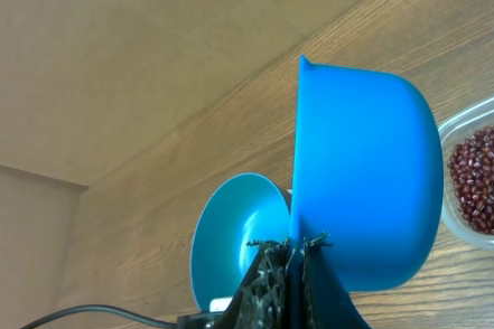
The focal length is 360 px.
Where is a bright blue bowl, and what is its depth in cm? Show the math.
Position in the image: (244, 215)
Edges: (191, 278), (277, 187)
Size in pixels = √((277 - 191)² + (278 - 187)²) = 125 px
Actual size ≈ 14.8 cm
Distance = focal length · actual size / size in pixels = 360 · 14.8 / 125 = 42.6 cm
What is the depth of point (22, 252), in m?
0.892
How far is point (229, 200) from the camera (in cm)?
46.0
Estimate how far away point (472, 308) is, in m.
0.322
